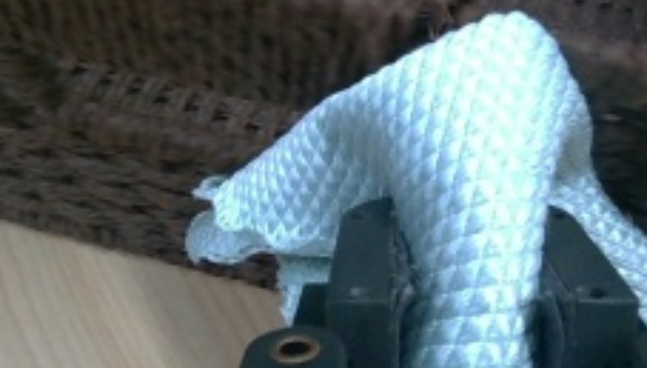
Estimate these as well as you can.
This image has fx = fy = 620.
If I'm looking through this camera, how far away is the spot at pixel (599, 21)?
The camera is 25.8 centimeters from the spot at pixel (599, 21).
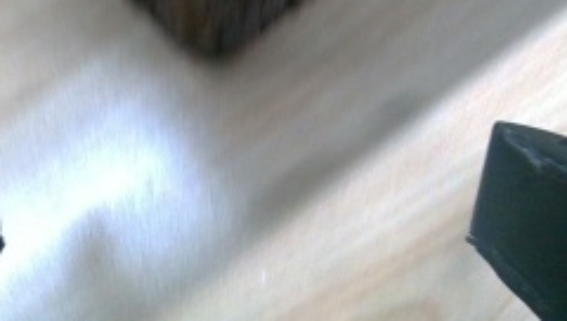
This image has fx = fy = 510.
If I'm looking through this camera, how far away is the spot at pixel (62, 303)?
The camera is 11.4 centimeters from the spot at pixel (62, 303).
